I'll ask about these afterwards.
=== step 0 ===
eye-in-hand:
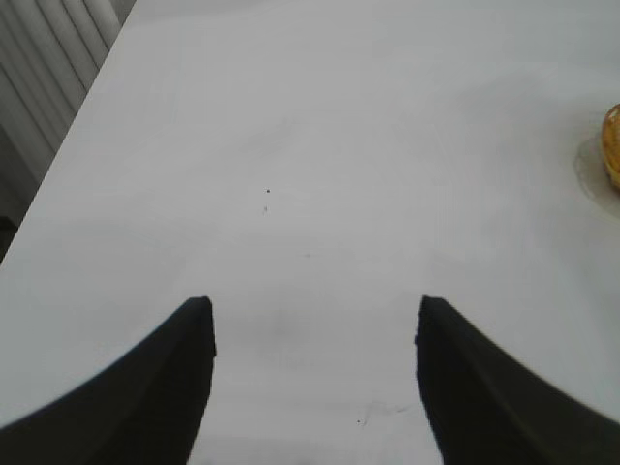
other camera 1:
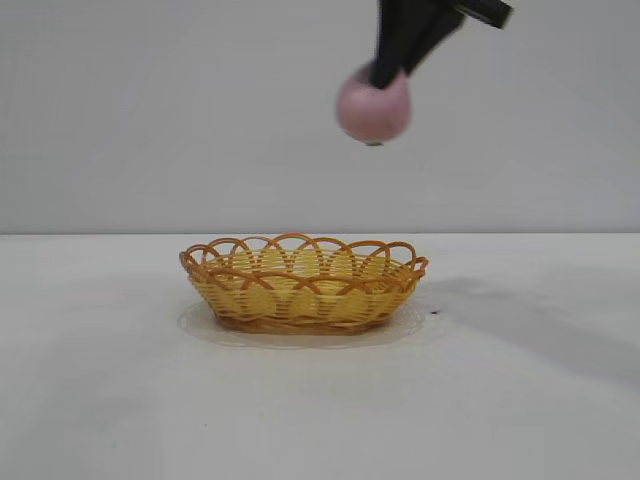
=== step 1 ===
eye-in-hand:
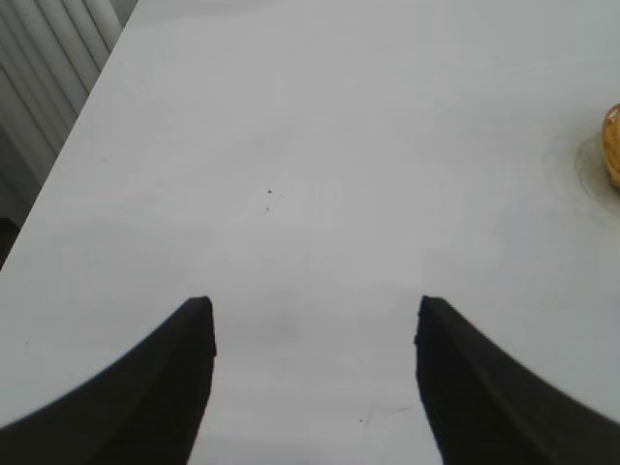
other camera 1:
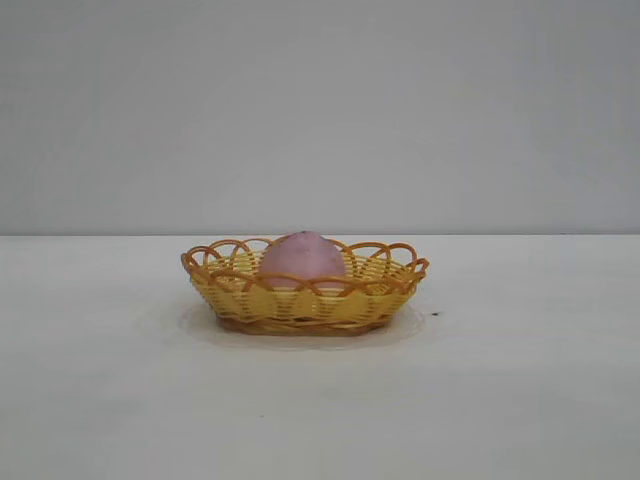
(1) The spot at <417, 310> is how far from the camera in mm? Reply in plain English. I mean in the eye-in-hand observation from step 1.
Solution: The camera is 386 mm from the spot at <417, 310>.
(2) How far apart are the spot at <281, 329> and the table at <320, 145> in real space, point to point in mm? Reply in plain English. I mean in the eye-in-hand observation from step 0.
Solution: Somewhere around 193 mm.
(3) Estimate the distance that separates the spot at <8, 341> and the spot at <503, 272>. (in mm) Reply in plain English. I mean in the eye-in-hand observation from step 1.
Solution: My estimate is 388 mm.
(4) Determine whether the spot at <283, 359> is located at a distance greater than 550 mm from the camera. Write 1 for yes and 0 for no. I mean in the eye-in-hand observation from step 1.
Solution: 0
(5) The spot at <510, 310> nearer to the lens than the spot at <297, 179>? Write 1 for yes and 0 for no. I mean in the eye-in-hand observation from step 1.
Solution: 1
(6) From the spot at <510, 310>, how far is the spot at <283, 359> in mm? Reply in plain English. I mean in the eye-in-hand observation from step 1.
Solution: The distance is about 175 mm.
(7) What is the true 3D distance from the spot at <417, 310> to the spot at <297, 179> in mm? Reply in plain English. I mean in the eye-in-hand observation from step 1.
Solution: Roughly 164 mm in a straight line.
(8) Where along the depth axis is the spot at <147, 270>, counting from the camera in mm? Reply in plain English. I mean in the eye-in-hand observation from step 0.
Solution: 415 mm or so.
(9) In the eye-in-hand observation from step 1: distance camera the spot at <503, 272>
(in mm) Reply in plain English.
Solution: Roughly 402 mm from the viewpoint.
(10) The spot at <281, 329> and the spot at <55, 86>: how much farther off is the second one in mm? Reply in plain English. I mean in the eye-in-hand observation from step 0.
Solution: Looks like 292 mm.
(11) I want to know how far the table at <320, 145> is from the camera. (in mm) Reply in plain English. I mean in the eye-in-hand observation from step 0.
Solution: 491 mm from the camera.
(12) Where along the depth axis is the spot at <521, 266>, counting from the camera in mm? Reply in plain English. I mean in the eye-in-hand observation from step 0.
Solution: It's roughly 404 mm from the lens.
